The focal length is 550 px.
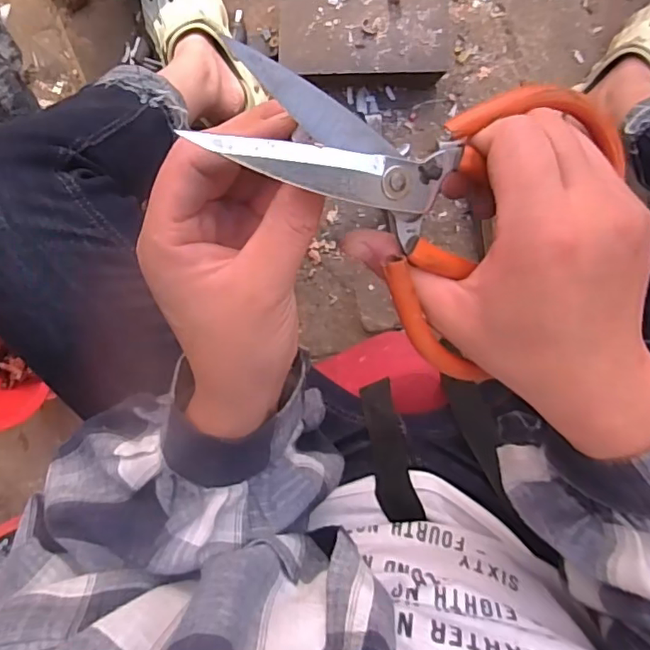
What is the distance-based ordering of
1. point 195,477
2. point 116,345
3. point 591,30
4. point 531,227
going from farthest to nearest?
point 591,30 → point 116,345 → point 195,477 → point 531,227

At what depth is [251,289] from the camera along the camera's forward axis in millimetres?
217

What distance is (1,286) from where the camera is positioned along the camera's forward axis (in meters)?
0.343

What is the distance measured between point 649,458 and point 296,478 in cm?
16.6

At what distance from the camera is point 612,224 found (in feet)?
0.686

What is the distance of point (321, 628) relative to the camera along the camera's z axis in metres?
0.258

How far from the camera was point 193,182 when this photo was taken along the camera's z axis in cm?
20.6

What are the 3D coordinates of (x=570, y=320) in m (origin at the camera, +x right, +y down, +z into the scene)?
(0.093, -0.004, 0.221)

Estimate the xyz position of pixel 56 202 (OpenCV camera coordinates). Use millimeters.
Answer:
(-184, -85, 350)

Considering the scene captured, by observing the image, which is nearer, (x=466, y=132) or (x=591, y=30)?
(x=466, y=132)

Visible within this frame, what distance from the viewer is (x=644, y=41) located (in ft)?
2.055

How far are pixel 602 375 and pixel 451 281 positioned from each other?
7.0 cm

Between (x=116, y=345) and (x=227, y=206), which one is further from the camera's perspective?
(x=116, y=345)

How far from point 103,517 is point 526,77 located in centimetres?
72.7

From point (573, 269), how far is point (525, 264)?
0.055 ft

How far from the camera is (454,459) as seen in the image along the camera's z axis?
1.605 feet

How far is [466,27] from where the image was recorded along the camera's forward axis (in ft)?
2.347

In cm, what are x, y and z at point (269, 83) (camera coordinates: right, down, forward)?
(-2.0, -8.5, 18.0)

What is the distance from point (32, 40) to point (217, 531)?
29.28 inches

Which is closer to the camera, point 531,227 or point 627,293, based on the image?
point 531,227

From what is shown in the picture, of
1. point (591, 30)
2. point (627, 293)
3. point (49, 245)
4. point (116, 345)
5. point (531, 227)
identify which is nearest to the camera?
point (531, 227)

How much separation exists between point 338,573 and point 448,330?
12.4 centimetres

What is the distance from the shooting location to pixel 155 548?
11.07 inches
